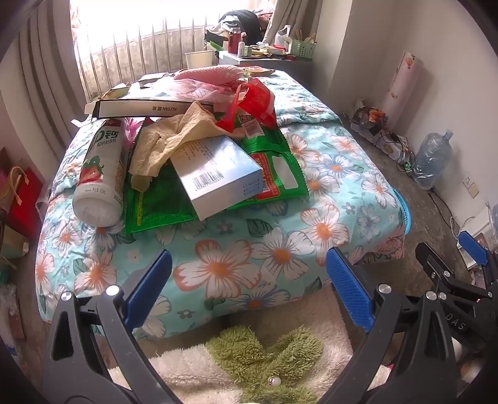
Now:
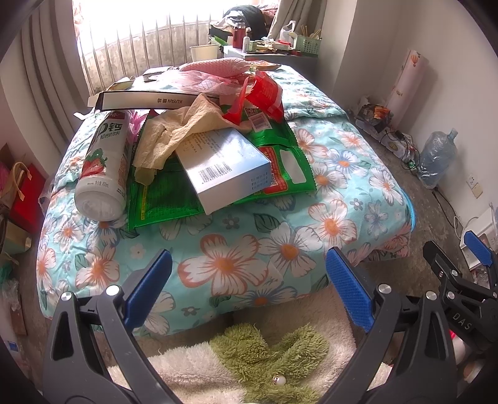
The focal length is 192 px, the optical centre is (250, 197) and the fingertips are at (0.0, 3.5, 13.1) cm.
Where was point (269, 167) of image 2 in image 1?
[261, 173]
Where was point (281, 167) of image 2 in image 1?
[274, 173]
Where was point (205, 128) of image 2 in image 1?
[199, 135]
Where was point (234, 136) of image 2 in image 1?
[227, 143]
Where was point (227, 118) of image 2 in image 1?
[220, 126]
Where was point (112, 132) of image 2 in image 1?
[108, 139]
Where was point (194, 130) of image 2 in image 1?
[188, 138]
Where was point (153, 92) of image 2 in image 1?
[148, 100]
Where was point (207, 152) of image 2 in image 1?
[200, 159]
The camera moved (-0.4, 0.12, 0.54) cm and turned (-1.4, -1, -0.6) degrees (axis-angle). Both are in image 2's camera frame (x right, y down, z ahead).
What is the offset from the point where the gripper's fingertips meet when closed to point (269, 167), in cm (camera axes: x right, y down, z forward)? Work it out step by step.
In image 1: (261, 173)
Lens distortion: small
Corrected for the turn = (261, 173) rotated by (1.4, 1, 0.6) degrees = (265, 168)
Parallax in x = 265 - 269 = -4 px, too small to triangulate
Depth by eye ≈ 17.3 cm
Right of the camera = (x - centre x) × depth / focal length = (269 - 250) × 17.3 / 192 = 1.7 cm
Down from the camera = (y - centre y) × depth / focal length = (167 - 197) × 17.3 / 192 = -2.7 cm
Offset = (right, down, depth) - fingertips = (1.7, -2.7, 17.3) - (0.0, 3.5, 13.1) = (1.7, -6.2, 4.2) cm
Between the fingers? no
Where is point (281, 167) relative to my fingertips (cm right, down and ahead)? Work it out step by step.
In image 1: (274, 173)
Lens distortion: small
Corrected for the turn = (274, 173) rotated by (1.4, 1, 0.6) degrees = (278, 168)
Parallax in x = 278 - 281 = -3 px, too small to triangulate
Depth by eye ≈ 22.1 cm
Right of the camera = (x - centre x) × depth / focal length = (281 - 250) × 22.1 / 192 = 3.6 cm
Down from the camera = (y - centre y) × depth / focal length = (167 - 197) × 22.1 / 192 = -3.5 cm
Offset = (right, down, depth) - fingertips = (3.6, -3.5, 22.1) - (0.0, 3.5, 13.1) = (3.6, -7.0, 9.0) cm
Between the fingers? no
